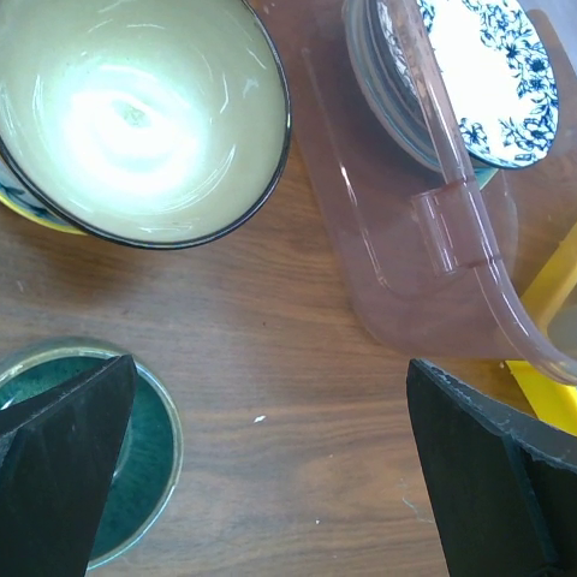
Do I correct left or right to get aligned with the blue floral plate near (486, 42)?
Right.
remaining end effector advance to the blue floral plate near (486, 42) in centimeters?
37.8 cm.
